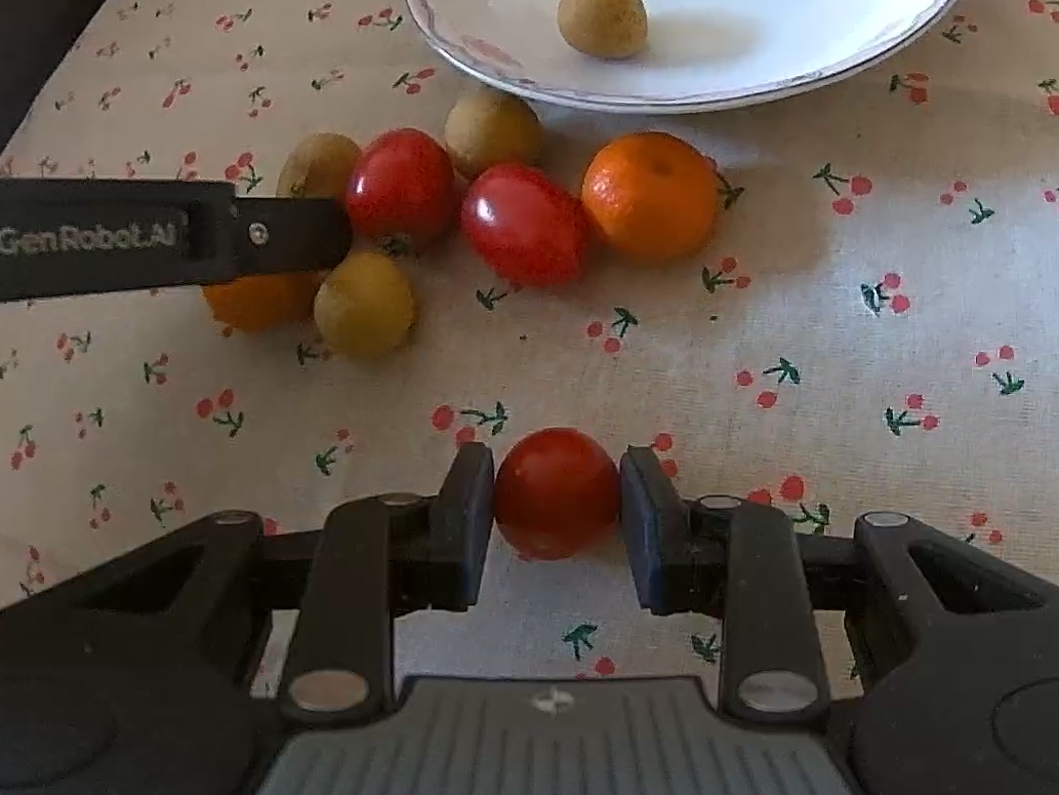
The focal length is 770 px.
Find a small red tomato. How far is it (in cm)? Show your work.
Position in the image: (558, 490)
Edges: (556, 428), (556, 559)
Size in the image = 559 - 428 = 131 px
Physical size ~ 2.4 cm
Depth = focal length * physical size / size in the image = 770 * 2.4 / 131 = 14.1 cm
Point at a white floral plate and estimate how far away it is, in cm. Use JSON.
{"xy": [832, 6], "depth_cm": 20.9}
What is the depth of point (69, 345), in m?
0.24
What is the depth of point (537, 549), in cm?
13.3
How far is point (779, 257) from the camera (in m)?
0.19
